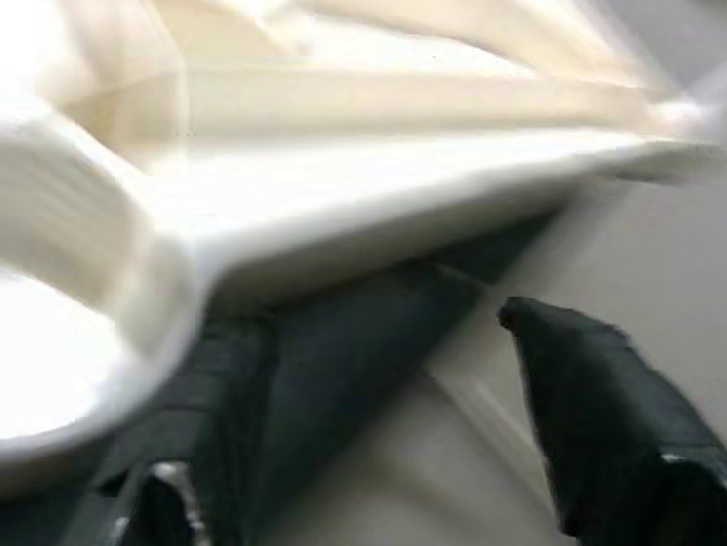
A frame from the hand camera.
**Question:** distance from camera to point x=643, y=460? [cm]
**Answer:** 6.2 centimeters

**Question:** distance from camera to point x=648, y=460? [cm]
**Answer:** 6.1 centimeters

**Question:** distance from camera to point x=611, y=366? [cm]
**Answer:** 7.4 centimeters

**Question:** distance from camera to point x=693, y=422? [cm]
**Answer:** 6.4 centimeters

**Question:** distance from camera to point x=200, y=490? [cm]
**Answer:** 6.2 centimeters

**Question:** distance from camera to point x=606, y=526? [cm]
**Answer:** 6.7 centimeters

